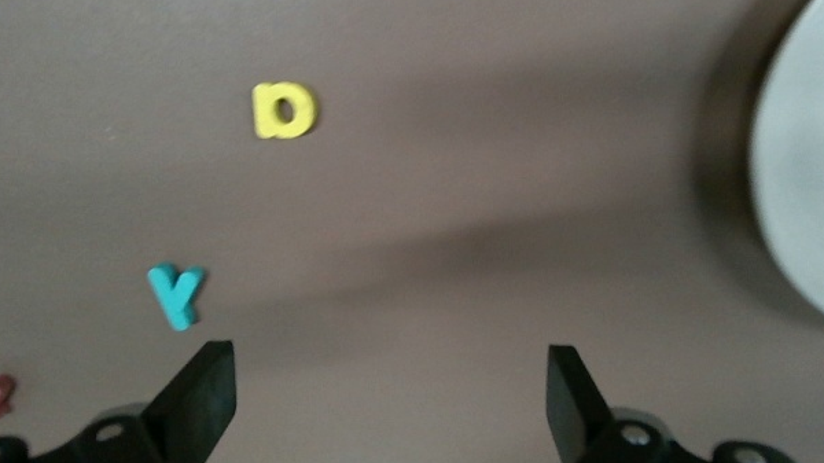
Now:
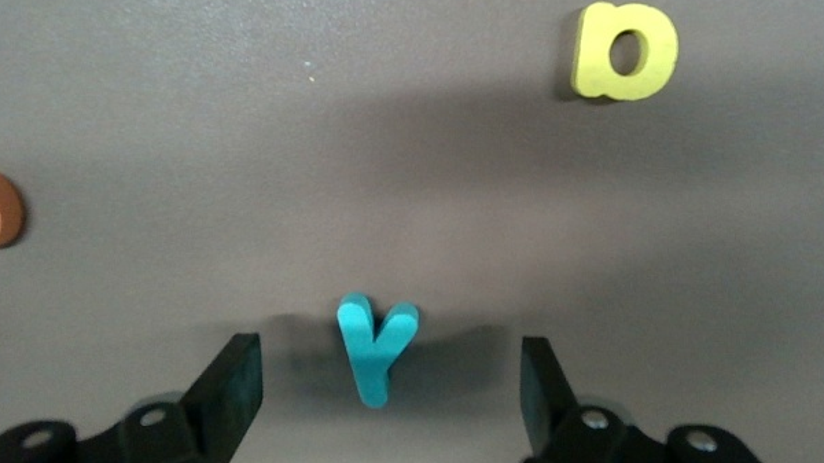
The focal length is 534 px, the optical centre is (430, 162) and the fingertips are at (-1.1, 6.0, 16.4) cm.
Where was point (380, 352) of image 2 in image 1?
[177, 297]
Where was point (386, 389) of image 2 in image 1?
[186, 318]
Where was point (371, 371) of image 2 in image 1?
[174, 309]
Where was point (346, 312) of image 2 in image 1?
[153, 275]
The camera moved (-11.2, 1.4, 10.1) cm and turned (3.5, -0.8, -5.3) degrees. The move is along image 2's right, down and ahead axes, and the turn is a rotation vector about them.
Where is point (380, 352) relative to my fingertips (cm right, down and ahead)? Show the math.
In image 1: (177, 297)
Lens distortion: small
Corrected for the turn = (177, 297) rotated by (-3.5, 0.8, 5.3) degrees = (169, 307)
Disparity in x = 169 - 380 = -211 px
Pixels from centre = 169 - 430 = -261 px
Depth = (focal length * move right - pixels from centre * move ahead) / disparity = (534 * (-11.2) - (-261) * 10.1) / (-211) = (-5980.8 - (-2636.1)) / (-211) = -3344.7 / (-211) = 15.9 cm
Right of the camera = (x - centre x) * depth / focal length = (380 - 430) * 15.9 / 534 = -1.5 cm
Down from the camera = (y - centre y) * depth / focal length = (352 - 162) * 15.9 / 534 = 5.7 cm
From the fingertips = (right, down, depth) - fingertips = (-1.5, 5.7, 15.9) - (-1.1, 6.0, 16.4) = (-0.4, -0.3, -0.5) cm
Between the fingers? yes
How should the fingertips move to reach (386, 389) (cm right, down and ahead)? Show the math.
In image 1: (186, 318)
Lens distortion: small
Corrected for the turn = (186, 318) rotated by (-3.5, 0.8, 5.3) degrees = (175, 330)
Disparity in x = 175 - 386 = -211 px
Pixels from centre = 175 - 430 = -255 px
Depth = (focal length * move right - pixels from centre * move ahead) / disparity = (534 * (-11.2) - (-255) * 10.1) / (-211) = (-5980.8 - (-2575.5)) / (-211) = -3405.3 / (-211) = 16.1 cm
Right of the camera = (x - centre x) * depth / focal length = (386 - 430) * 16.1 / 534 = -1.3 cm
Down from the camera = (y - centre y) * depth / focal length = (389 - 162) * 16.1 / 534 = 6.8 cm
From the fingertips = (right, down, depth) - fingertips = (-1.3, 6.8, 16.1) - (-1.1, 6.0, 16.4) = (-0.2, 0.8, -0.3) cm
Between the fingers? yes
